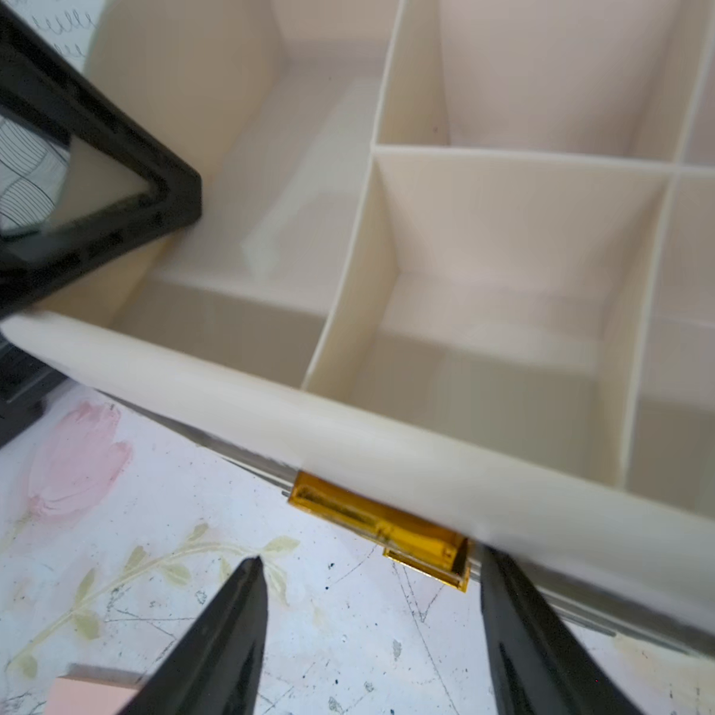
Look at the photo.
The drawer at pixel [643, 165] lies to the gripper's right.
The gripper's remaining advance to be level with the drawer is 0.014 m.
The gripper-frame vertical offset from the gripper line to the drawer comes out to 0.084 m up.
